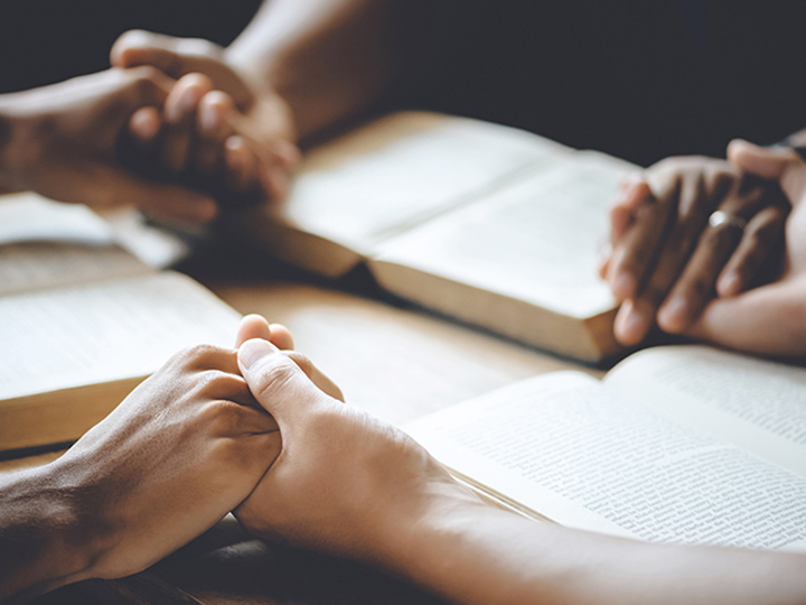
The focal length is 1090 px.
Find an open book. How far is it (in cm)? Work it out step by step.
Position in the image: (460, 223)
Opposite edges: (296, 183), (594, 260)
Apparent size = sqrt((594 - 296)^2 + (260 - 183)^2) = 308 px
True size: about 24.0 cm
Depth = focal length * true size / apparent size = 1090 * 24.0 / 308 = 84.9 cm
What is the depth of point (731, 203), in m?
0.779
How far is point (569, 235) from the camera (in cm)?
83.4
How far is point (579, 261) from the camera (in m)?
0.802
